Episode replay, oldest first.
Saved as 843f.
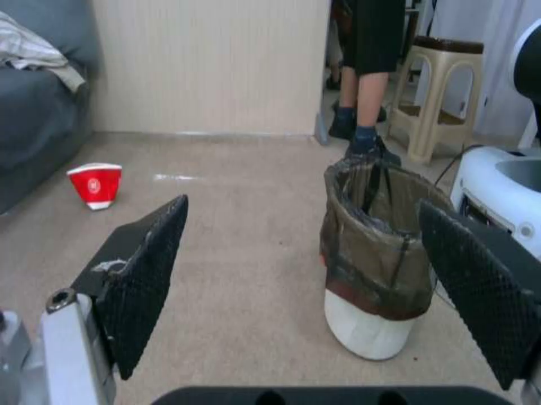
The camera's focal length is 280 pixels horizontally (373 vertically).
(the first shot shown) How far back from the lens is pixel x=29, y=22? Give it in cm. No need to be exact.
104
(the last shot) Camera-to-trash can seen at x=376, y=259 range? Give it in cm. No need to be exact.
48
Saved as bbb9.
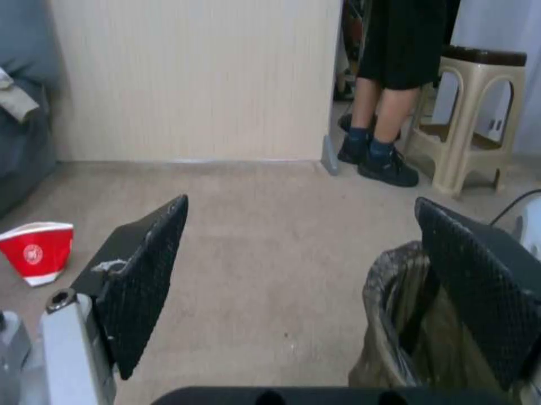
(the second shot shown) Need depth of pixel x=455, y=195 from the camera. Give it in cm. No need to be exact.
120
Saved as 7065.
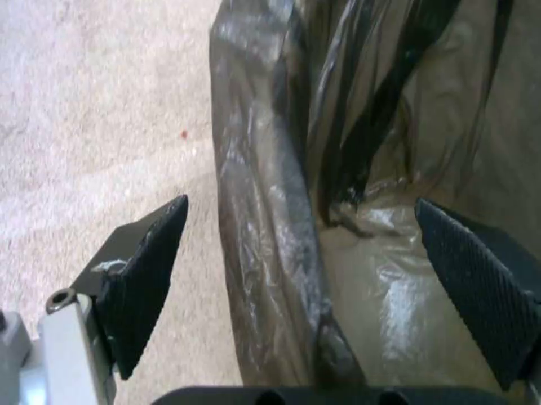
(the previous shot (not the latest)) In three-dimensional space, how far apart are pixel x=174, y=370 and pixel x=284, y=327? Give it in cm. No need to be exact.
25
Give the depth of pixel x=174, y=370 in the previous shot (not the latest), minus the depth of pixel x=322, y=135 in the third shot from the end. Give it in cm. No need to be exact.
-96
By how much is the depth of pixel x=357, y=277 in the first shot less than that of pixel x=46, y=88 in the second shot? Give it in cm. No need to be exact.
52
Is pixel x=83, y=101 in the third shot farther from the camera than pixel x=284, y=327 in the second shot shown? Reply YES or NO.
NO.
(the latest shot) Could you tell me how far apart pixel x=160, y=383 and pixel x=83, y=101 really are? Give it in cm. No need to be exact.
30
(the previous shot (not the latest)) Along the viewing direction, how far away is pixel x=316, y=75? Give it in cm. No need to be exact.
122
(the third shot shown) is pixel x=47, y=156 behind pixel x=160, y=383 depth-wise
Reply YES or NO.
YES.
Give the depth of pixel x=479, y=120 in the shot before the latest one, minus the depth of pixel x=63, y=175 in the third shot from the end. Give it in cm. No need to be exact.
36
